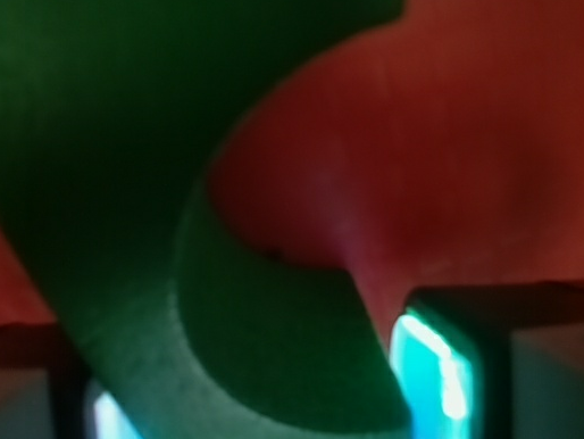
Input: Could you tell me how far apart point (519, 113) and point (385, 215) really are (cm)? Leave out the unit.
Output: 3.0
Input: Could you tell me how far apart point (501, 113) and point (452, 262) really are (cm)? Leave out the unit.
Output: 3.1
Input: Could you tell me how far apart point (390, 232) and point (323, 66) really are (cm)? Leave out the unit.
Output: 3.3
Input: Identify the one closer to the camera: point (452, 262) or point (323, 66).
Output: point (323, 66)
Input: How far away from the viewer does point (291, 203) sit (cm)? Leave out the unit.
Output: 6.4
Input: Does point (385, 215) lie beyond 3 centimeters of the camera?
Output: yep
